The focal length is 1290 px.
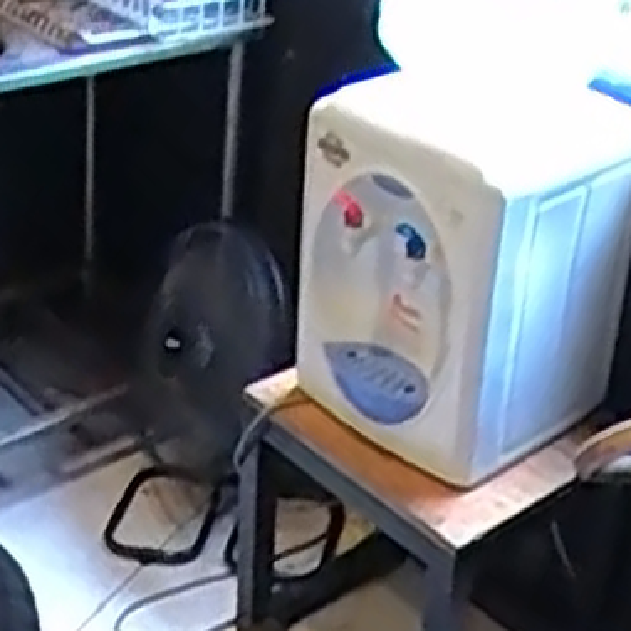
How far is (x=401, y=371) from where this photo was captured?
157.2cm

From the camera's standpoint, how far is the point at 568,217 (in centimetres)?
145.8

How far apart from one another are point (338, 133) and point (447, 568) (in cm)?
52.7

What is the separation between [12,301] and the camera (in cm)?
229.6

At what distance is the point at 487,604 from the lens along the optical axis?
6.533ft

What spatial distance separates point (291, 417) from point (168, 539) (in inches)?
20.13

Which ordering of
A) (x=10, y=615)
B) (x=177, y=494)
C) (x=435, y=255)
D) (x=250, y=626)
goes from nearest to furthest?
(x=10, y=615) → (x=435, y=255) → (x=250, y=626) → (x=177, y=494)

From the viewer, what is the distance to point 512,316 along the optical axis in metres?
1.438

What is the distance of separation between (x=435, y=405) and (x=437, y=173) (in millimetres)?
305

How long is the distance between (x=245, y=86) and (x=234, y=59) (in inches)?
1.88

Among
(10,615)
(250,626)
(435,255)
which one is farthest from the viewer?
(250,626)

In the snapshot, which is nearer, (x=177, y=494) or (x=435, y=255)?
(x=435, y=255)

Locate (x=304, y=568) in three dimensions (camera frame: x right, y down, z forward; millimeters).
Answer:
(-16, 397, 2058)

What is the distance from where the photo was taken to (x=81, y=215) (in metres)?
2.287

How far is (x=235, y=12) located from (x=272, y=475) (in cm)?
68.4

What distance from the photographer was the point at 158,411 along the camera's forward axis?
2143 mm

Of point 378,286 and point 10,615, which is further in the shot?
point 378,286

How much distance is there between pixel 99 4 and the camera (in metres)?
1.843

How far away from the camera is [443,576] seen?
5.061 feet

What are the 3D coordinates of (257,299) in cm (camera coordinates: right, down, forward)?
(-8.1, -2.3, 182.2)

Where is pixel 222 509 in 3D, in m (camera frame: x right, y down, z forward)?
(-0.145, 0.303, 2.049)

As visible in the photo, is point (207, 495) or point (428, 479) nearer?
point (428, 479)

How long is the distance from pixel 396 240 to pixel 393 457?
309mm
